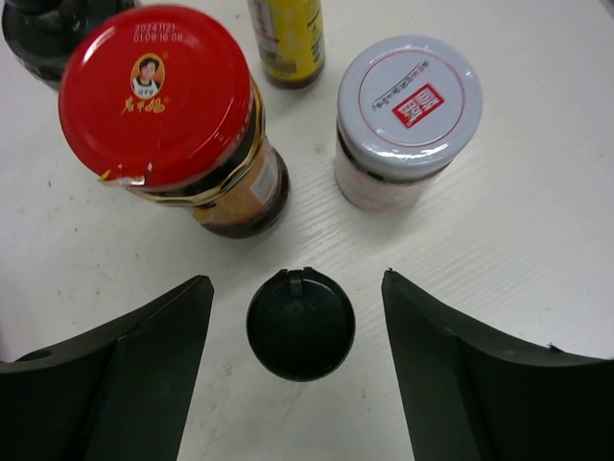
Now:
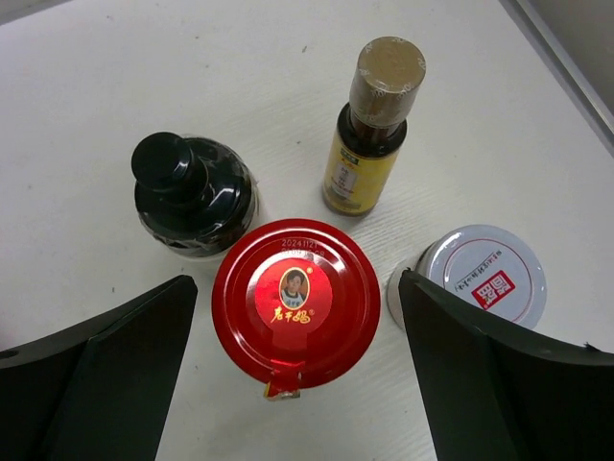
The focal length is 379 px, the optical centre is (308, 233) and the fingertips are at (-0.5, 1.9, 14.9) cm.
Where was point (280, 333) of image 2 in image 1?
[130, 126]
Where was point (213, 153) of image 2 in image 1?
out of view
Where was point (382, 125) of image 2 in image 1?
out of view
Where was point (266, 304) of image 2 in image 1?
[115, 97]
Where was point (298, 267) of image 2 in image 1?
[152, 53]
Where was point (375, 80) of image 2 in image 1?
out of view
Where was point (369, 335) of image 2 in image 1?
[239, 123]
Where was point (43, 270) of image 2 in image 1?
out of view
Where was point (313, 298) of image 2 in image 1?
[168, 84]
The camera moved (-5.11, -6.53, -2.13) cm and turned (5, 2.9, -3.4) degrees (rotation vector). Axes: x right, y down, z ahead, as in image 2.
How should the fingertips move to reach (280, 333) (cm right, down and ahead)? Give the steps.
Same point in image 1: (130, 126)
Lens distortion: small
Corrected for the turn = (130, 126) rotated by (-5, -2.9, 3.4) degrees = (116, 148)
Parallax in y = 148 - 333 = -185 px
Pixels from centre = 148 - 233 = -85 px
Depth = (focal length * move down - pixels from centre * move ahead) / parallax = (379 * (-6.53) - (-85) * (-2.13)) / (-185) = (-2474.87 - 181.05) / (-185) = -2655.92 / (-185) = 14.4 cm
Right of the camera = (x - centre x) * depth / focal length = (280 - 308) * 14.4 / 379 = -1.1 cm
Down from the camera = (y - centre y) * depth / focal length = (333 - 233) * 14.4 / 379 = 3.8 cm
From the fingertips = (right, down, depth) - fingertips = (-1.1, 3.8, 14.4) - (-0.5, 1.9, 14.9) = (-0.6, 1.9, -0.5) cm
Between the fingers? yes
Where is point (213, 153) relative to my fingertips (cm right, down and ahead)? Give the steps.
Same point in image 1: out of view, so can't triangulate
Depth ~ 18.2 cm
Right of the camera = (x - centre x) * depth / focal length = (213 - 308) * 18.2 / 379 = -4.6 cm
Down from the camera = (y - centre y) * depth / focal length = (153 - 233) * 18.2 / 379 = -3.8 cm
From the fingertips = (right, down, depth) - fingertips = (-4.6, -3.8, 18.2) - (-0.5, 1.9, 14.9) = (-4.1, -5.7, 3.3) cm
Between the fingers? no
